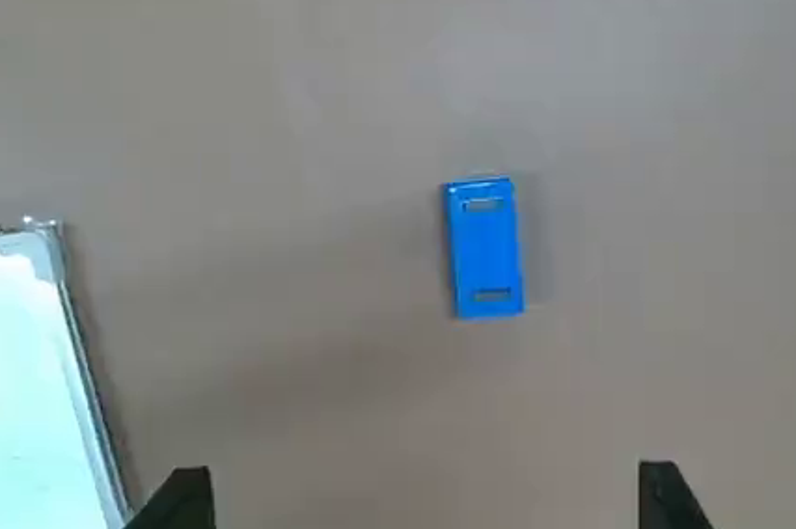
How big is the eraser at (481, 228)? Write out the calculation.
Real span ~ 10.9 cm
Opposite edges: (478, 177), (488, 316)
Span in the image = sqrt((488 - 478)**2 + (316 - 177)**2) = 139 px
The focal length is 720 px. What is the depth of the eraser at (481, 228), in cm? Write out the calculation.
Distance from the camera = focal length * real span / span in the image = 720 * 10.9 / 139 = 56.5 cm
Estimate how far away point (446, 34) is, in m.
0.572
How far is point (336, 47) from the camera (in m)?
0.571
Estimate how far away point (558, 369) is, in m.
0.606
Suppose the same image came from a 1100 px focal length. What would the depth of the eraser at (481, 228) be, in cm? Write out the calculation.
Distance from the camera = focal length * real span / span in the image = 1100 * 10.9 / 139 = 86.3 cm
